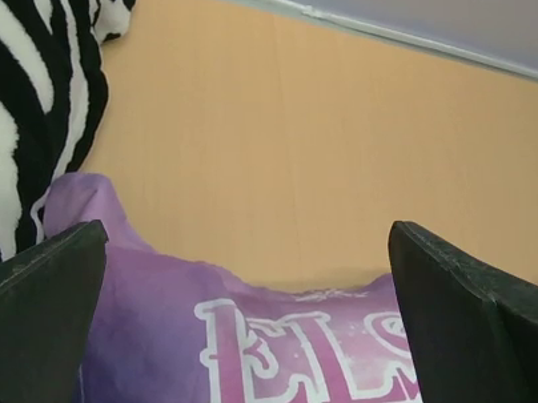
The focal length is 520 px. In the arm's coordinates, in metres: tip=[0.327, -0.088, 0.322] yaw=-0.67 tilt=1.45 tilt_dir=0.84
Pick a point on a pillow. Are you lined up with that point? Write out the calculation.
Pillow: pixel (217, 379)
Where the gripper would land if it went straight down: (126, 358)
Offset right in the picture: about 0.045 m
Offset up in the picture: about -0.014 m
Picture right, in the arm's axes = (cos(yaw), sin(yaw)) = (cos(-0.67), sin(-0.67)) = (0.784, -0.621)
Picture up, in the arm's axes = (-sin(yaw), cos(yaw)) = (0.621, 0.784)
Move = offset right * picture right + offset up * picture up = 0.045 * (0.784, -0.621) + (-0.014) * (0.621, 0.784) = (0.027, -0.039) m
Target = tip + move = (0.327, -0.088) + (0.027, -0.039) = (0.354, -0.127) m
Distance to move = sqrt(0.027^2 + (-0.039)^2) = 0.047 m
Lined up (within 0.02 m)? 0.047 >= 0.02, so no
